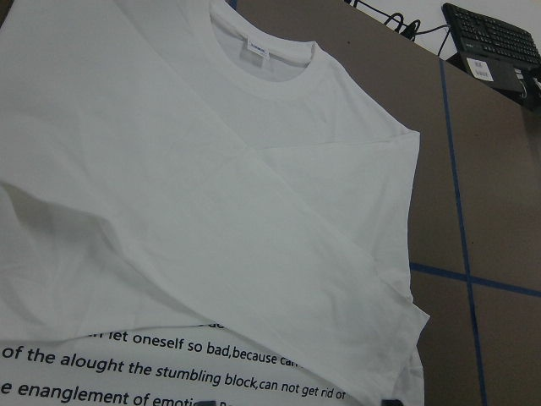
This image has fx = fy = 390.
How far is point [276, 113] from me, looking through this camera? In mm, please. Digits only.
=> 466
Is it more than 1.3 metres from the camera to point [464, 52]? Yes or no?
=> No
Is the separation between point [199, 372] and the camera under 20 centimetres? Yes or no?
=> No
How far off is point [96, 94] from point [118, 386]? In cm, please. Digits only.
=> 25
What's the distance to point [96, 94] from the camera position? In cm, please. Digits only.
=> 36
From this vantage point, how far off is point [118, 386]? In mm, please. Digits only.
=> 297
